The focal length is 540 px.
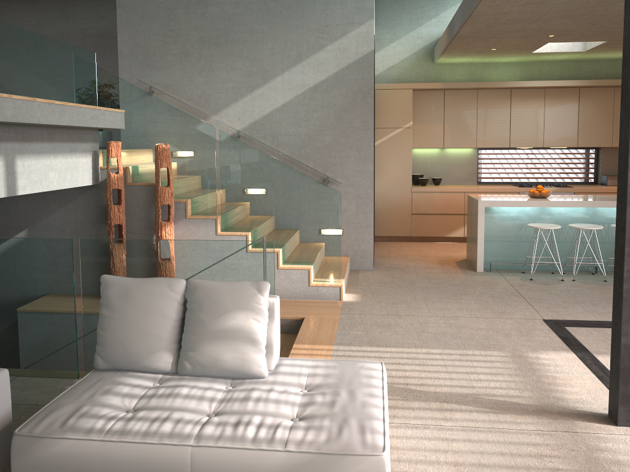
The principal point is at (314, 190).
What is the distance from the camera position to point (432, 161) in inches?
368

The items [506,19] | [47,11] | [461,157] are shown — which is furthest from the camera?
[47,11]

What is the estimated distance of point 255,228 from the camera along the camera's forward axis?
569cm

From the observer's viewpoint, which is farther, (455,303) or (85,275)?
(455,303)

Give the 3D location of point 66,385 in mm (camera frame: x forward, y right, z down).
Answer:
(3645, -1665, 1306)

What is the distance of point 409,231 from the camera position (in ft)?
29.1

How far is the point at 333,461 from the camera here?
213 cm

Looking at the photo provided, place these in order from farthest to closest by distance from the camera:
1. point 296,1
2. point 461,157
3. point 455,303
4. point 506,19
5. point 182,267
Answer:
point 461,157 → point 296,1 → point 506,19 → point 455,303 → point 182,267

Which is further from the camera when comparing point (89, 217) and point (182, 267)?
point (89, 217)

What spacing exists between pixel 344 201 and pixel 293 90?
1.56 meters

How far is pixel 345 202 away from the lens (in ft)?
22.6

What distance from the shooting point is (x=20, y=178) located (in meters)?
4.46

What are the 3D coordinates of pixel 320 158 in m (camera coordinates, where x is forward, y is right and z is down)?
(6.89, 0.07, -0.40)

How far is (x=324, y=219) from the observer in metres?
5.60

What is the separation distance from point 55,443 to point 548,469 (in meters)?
2.28

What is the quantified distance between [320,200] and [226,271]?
2172 millimetres

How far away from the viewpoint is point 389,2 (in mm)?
9202

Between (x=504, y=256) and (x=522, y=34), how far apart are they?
279 centimetres

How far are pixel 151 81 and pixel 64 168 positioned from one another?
2310mm

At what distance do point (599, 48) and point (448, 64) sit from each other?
2282 mm

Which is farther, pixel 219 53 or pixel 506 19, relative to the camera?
pixel 219 53

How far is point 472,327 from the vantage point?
4.74 m

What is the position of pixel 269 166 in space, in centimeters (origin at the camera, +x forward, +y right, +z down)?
(562, -47, -24)
